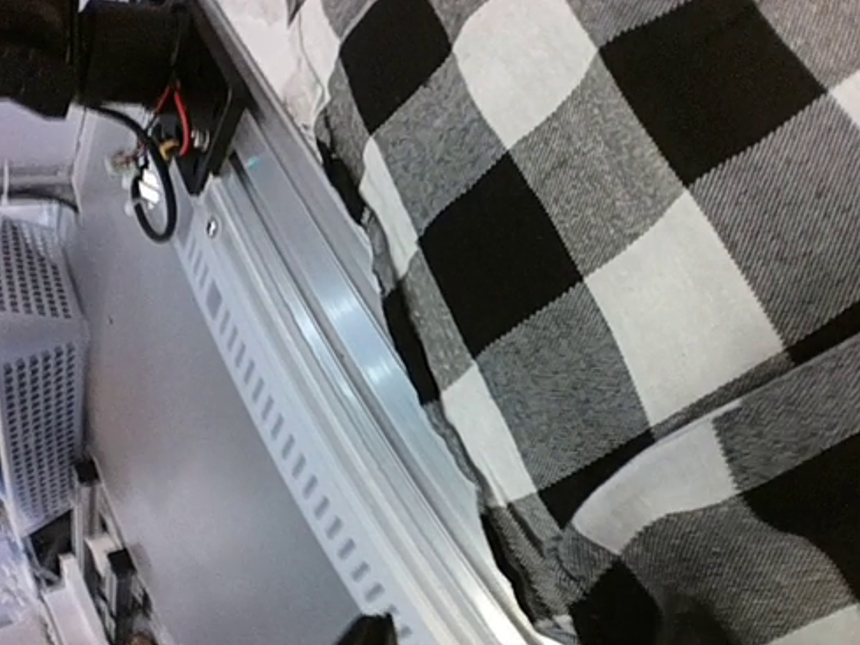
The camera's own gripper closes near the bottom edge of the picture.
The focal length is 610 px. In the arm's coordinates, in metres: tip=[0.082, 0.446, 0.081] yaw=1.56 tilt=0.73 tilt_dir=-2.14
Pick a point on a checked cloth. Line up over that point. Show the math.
Checked cloth: at (760, 183)
Going straight down, the gripper lands at: (668, 524)
Error right in the image: about 0.021 m
Error up in the image: about 0.080 m
Image right, in the arm's axes = (cos(yaw), sin(yaw)) = (cos(1.56), sin(1.56)) = (0.011, 1.000)
Image up, in the arm's axes = (-sin(yaw), cos(yaw)) = (-1.000, 0.011)
Move = error right * image right + error up * image up = 0.021 * (0.011, 1.000) + 0.080 * (-1.000, 0.011) = (-0.080, 0.022) m
New position = tip + move = (0.082, 0.446) + (-0.080, 0.022) = (0.002, 0.468) m
Length of the move = sqrt((-0.080)^2 + 0.022^2) = 0.083 m
Lined up to begin with (within 0.02 m)? 0.083 >= 0.02, so no
